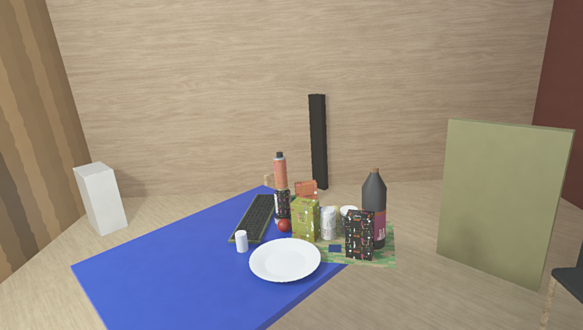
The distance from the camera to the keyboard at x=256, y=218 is 150cm.
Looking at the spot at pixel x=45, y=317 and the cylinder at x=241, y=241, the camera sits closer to the cylinder at x=241, y=241.
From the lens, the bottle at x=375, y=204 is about 118cm away.
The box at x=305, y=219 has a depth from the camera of 130cm.
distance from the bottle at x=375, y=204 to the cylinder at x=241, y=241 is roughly 51cm
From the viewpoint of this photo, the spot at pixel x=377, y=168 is 117cm away.
